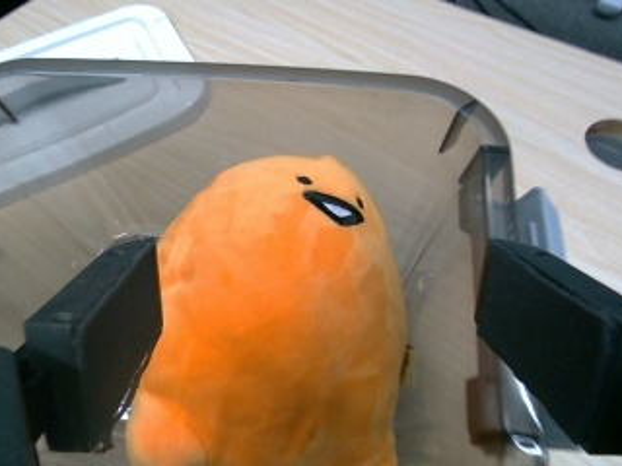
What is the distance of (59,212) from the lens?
0.827 feet

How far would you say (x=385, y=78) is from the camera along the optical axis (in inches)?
6.78

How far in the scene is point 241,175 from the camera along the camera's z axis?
17.1 cm

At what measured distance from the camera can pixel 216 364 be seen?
0.14 metres

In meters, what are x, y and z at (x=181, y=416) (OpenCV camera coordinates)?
(-0.043, 0.061, 0.137)

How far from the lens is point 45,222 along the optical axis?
0.821 feet

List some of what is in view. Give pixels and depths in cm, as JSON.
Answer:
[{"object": "toy", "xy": [278, 321], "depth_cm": 13.6}]

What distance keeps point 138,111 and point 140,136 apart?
0.02 metres

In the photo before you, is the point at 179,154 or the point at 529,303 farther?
the point at 179,154

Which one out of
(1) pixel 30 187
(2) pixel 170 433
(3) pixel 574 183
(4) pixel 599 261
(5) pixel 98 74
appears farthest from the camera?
(3) pixel 574 183

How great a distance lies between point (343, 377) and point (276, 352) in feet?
0.09

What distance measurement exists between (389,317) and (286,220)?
5.5 cm

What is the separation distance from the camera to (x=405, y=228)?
0.23m

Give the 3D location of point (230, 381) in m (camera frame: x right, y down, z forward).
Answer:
(-0.026, 0.049, 0.136)

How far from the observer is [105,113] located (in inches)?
7.99

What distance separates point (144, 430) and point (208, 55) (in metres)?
0.34

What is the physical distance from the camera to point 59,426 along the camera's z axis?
0.06 metres
